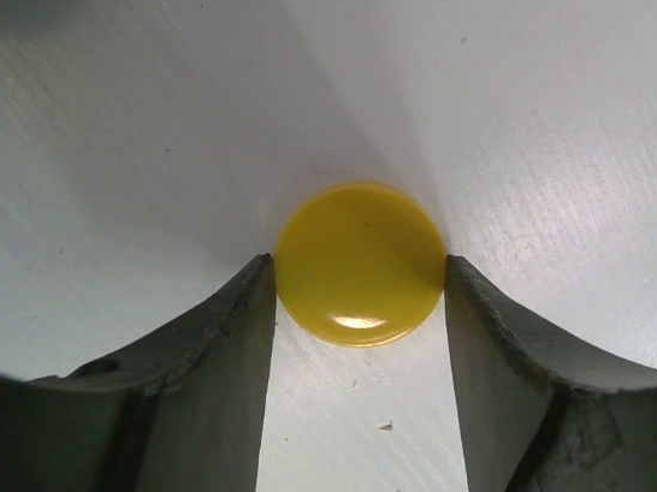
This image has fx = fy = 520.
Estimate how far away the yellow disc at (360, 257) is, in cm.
14.8
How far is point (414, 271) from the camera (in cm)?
14.4
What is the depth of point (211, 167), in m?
0.14
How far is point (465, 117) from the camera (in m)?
0.14
